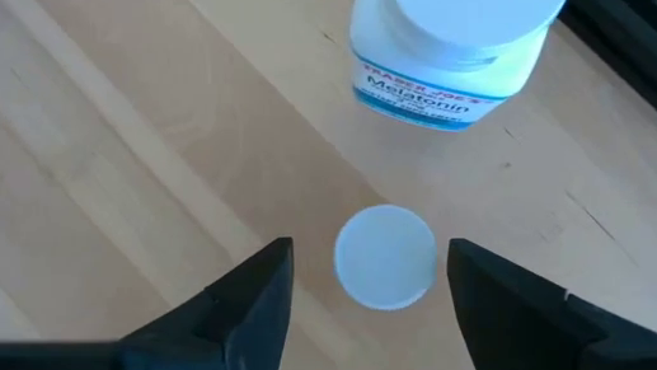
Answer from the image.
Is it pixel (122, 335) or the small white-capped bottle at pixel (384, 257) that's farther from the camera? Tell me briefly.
Farther: pixel (122, 335)
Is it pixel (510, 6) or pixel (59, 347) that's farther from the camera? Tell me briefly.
Farther: pixel (510, 6)
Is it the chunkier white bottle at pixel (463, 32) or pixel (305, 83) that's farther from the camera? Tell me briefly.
Farther: pixel (305, 83)
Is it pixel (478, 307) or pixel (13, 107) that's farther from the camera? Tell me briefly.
Farther: pixel (13, 107)
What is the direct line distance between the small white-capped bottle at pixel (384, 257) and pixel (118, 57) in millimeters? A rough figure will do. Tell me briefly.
143 millimeters
